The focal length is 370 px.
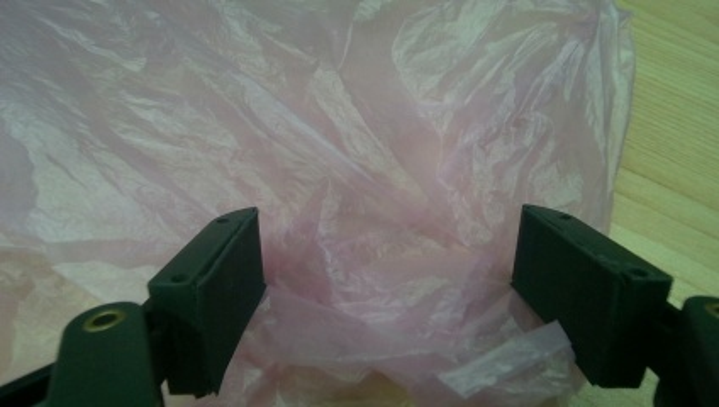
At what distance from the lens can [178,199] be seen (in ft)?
0.392

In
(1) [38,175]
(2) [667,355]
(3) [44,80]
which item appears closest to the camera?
(2) [667,355]

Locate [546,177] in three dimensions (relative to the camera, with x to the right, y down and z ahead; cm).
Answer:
(6.2, -0.9, 12.1)

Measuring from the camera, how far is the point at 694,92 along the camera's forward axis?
14.0cm

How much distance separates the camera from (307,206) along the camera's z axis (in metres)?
0.120

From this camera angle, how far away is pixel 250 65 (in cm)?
14.7

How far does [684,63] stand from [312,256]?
6.62 inches

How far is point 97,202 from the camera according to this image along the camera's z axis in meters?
0.117

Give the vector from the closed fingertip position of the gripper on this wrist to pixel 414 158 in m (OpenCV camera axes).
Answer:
(0.010, -0.022, 0.014)

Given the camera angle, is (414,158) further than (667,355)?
Yes

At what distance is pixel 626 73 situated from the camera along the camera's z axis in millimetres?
138

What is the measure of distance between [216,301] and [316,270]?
32 mm

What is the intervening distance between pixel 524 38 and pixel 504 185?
0.245 feet

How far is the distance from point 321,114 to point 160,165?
0.188 ft

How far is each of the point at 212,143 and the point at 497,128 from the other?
0.098 m

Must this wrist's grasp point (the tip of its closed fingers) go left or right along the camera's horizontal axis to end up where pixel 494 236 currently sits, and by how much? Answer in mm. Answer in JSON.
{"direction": "right", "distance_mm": 27}

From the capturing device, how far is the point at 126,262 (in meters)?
0.113

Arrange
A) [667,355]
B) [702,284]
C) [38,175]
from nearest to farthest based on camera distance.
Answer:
[667,355] < [702,284] < [38,175]

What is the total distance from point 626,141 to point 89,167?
0.184 metres

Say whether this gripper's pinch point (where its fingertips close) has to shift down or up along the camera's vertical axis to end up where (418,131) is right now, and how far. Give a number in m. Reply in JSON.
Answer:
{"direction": "up", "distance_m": 0.032}

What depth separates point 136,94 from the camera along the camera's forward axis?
13.8cm

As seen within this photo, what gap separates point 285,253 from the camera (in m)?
0.098

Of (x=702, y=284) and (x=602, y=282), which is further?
(x=702, y=284)

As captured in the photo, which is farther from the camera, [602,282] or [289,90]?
[289,90]

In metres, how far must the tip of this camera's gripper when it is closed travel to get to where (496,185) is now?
0.039

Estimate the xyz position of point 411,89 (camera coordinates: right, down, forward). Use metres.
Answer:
(0.020, -0.044, 0.141)

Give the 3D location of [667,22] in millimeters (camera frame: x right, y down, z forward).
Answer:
(136, -80, 162)
